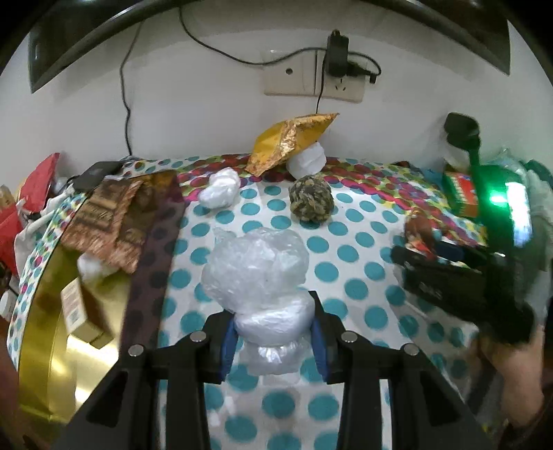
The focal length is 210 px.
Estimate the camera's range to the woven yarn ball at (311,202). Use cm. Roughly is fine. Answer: 22 cm
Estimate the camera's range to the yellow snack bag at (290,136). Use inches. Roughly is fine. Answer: 9 in
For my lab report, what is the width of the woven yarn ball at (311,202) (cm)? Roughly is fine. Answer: 5 cm
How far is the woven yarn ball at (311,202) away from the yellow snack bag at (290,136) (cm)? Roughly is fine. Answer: 9 cm
